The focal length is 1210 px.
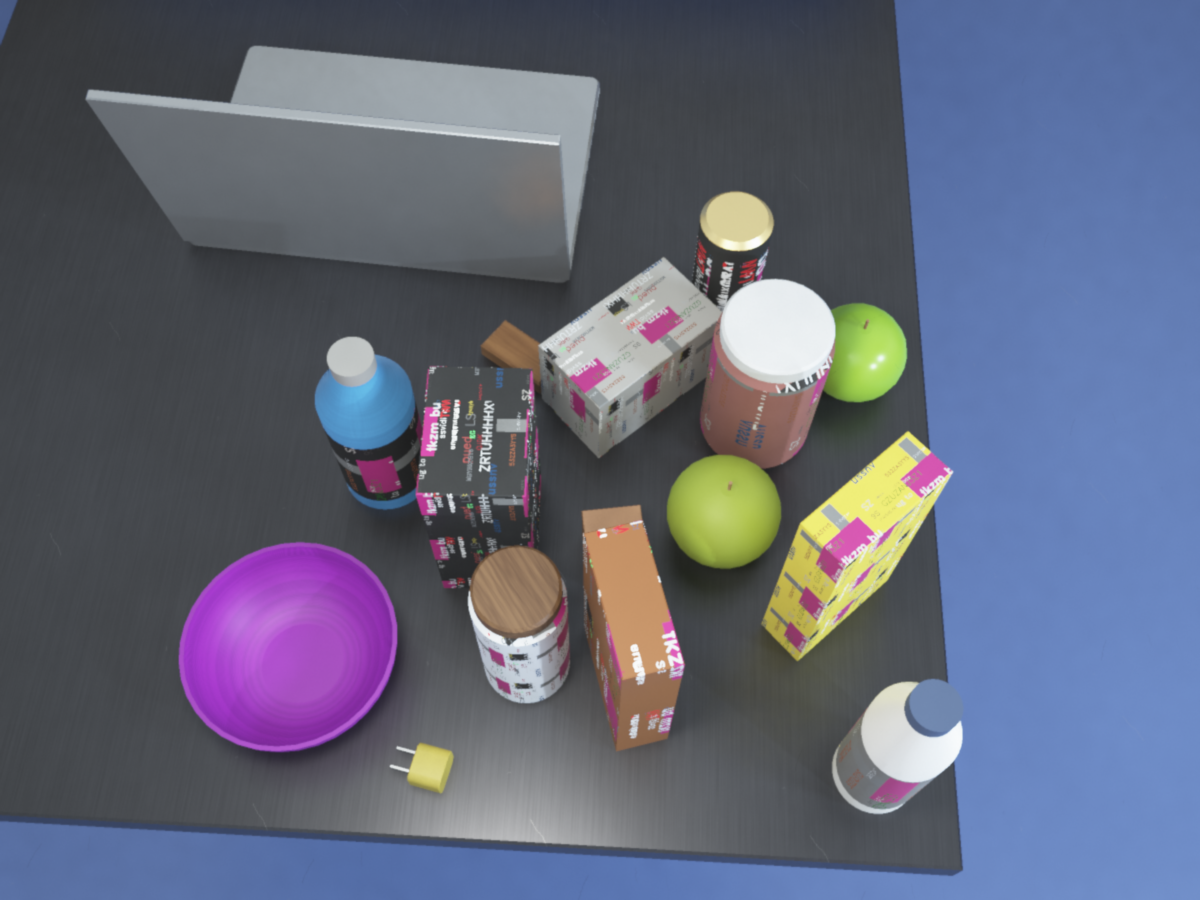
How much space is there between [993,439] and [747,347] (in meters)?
1.036

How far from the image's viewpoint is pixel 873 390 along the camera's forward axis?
0.917m

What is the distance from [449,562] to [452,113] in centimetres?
44.5

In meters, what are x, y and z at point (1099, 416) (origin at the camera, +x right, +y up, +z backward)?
(0.724, 0.049, -1.756)

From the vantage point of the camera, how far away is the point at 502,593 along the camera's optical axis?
2.368 feet

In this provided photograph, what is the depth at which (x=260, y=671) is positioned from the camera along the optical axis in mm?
851

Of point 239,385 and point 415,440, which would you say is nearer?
point 415,440

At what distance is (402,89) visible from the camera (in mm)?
1088

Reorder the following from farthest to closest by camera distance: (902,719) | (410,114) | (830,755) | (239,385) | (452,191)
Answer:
(410,114)
(239,385)
(452,191)
(830,755)
(902,719)

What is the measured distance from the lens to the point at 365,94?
1.085 m

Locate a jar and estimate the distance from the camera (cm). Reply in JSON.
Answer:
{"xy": [767, 371], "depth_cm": 80.6}

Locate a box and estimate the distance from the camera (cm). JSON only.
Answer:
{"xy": [628, 356], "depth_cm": 88.2}

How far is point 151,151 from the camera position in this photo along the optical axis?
0.881 metres

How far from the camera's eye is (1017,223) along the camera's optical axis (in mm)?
1914

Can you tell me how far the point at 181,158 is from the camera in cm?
88.6

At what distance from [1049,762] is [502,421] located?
1.072 metres

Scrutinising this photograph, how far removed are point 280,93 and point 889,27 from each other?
568 millimetres

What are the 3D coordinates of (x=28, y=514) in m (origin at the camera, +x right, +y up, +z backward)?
(-0.429, -0.048, -0.909)

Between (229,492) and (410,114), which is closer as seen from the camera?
(229,492)
